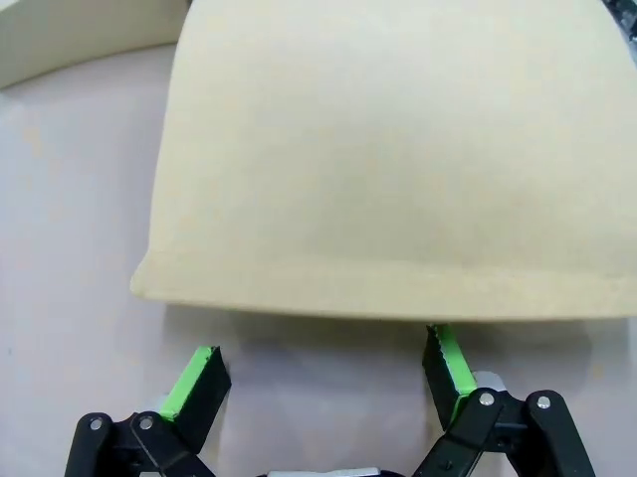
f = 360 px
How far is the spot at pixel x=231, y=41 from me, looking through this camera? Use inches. 5.1 in
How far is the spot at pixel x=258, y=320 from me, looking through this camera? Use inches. 6.0 in
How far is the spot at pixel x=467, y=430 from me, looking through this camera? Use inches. 3.1 in
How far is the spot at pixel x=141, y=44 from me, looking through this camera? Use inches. 8.7 in
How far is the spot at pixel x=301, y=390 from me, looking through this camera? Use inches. 5.5 in
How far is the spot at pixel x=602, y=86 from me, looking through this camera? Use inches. 4.7 in
